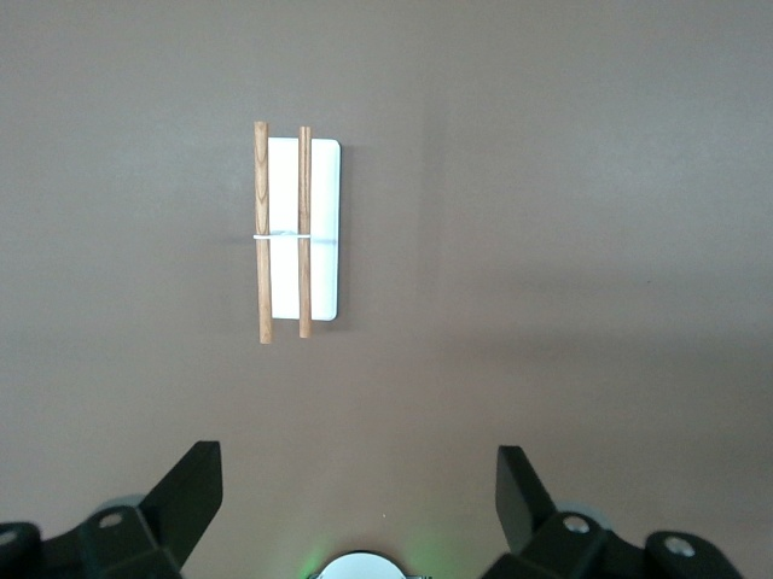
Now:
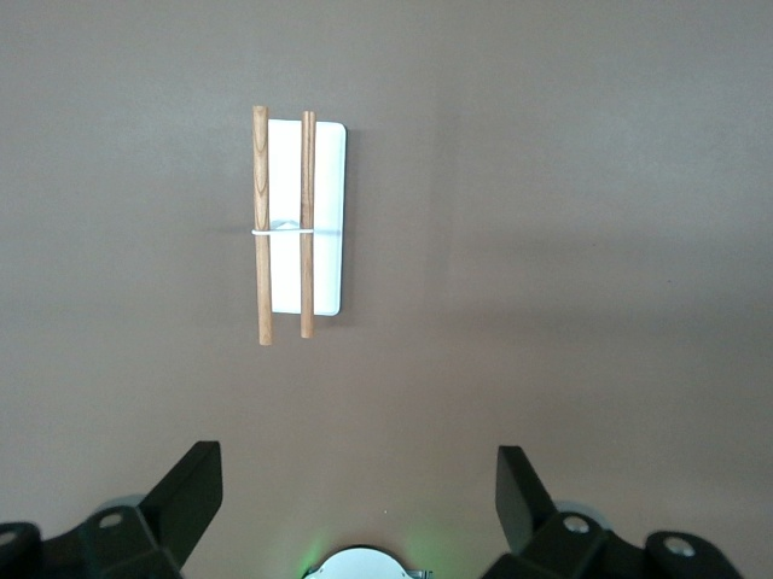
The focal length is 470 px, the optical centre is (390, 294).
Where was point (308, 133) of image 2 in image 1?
[305, 146]
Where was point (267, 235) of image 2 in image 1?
[267, 239]
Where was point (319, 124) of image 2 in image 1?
[315, 141]
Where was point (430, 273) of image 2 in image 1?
[422, 277]
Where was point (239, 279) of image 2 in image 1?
[241, 287]
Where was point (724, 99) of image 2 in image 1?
[688, 110]
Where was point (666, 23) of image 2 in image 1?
[630, 44]
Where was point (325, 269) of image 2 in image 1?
[322, 276]
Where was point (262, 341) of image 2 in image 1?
[262, 340]
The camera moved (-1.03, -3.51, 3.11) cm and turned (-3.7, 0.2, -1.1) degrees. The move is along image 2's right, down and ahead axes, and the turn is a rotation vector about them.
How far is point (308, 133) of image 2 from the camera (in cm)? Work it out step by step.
Match in image 1: (305, 146)
Lens distortion: small
Without the rotation = (305, 146) rotated by (3.7, -0.2, 1.1) degrees = (305, 110)
Disparity in y = 110 - 133 = -23 px
Pixels from centre = 110 - 294 = -184 px
Depth = (focal length × move down - pixels from centre × move ahead) / disparity = (470 × (-3.51) - (-184) × 3.11) / (-23) = (-1649.7 - (-572.24)) / (-23) = -1077.46 / (-23) = 46.8 cm
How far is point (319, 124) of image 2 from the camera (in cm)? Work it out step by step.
Match in image 1: (315, 141)
Lens distortion: small
Without the rotation = (315, 141) rotated by (3.7, -0.2, 1.1) degrees = (315, 105)
Disparity in y = 105 - 124 = -19 px
Pixels from centre = 105 - 294 = -189 px
Depth = (focal length × move down - pixels from centre × move ahead) / disparity = (470 × (-3.51) - (-189) × 3.11) / (-19) = (-1649.7 - (-587.79)) / (-19) = -1061.91 / (-19) = 55.9 cm
